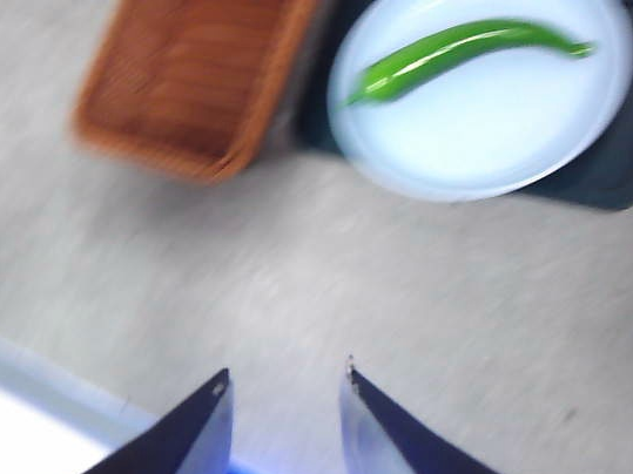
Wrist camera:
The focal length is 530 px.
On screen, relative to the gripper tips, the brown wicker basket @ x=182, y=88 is higher.
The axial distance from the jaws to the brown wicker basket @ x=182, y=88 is 42.4 cm.
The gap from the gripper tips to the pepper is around 34.5 cm.
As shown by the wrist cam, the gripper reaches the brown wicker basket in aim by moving up.
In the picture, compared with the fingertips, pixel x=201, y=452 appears lower.
